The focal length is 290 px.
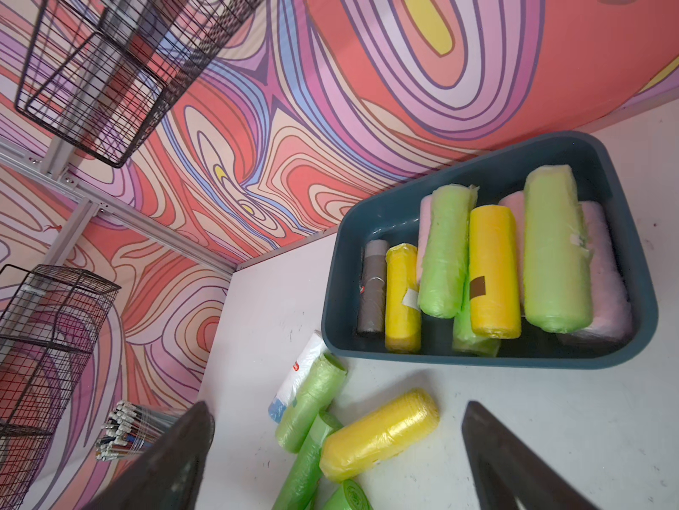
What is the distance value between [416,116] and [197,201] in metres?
0.516

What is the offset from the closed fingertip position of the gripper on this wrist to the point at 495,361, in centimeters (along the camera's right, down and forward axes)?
(15.0, 4.4, 17.9)

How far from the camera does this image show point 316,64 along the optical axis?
402 millimetres

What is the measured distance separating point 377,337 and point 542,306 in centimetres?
22.4

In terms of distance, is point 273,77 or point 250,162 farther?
point 250,162

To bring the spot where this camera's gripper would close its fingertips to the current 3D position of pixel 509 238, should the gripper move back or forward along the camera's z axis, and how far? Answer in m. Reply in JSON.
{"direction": "forward", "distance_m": 0.216}

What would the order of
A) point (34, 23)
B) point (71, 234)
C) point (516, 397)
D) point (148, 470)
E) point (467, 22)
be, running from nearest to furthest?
point (148, 470) → point (516, 397) → point (467, 22) → point (34, 23) → point (71, 234)

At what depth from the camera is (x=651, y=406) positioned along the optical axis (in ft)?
0.830

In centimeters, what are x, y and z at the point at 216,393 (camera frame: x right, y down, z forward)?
(-28.4, 29.7, 65.6)

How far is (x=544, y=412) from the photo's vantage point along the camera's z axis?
0.294 meters

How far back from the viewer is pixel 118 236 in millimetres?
695

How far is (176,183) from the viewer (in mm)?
631

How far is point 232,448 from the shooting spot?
548mm

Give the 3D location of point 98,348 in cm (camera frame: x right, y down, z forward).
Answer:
(-53.0, 19.1, 61.9)

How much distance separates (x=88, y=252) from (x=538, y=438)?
86.8 cm

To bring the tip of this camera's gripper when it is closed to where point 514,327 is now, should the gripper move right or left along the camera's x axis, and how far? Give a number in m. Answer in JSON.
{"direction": "right", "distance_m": 0.169}

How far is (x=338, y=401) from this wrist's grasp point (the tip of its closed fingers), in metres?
0.389

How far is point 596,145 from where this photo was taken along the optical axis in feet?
1.005

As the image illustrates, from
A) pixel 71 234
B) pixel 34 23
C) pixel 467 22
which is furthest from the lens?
pixel 71 234

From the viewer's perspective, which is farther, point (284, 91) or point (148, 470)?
point (284, 91)

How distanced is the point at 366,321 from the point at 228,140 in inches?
15.37

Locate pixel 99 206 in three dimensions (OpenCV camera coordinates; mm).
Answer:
(-559, -105, 656)

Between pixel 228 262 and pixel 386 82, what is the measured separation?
669 mm

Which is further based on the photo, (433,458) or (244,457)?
(244,457)

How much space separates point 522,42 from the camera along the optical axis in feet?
1.135

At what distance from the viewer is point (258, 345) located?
63.6 cm

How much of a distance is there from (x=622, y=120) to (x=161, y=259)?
94.0 centimetres
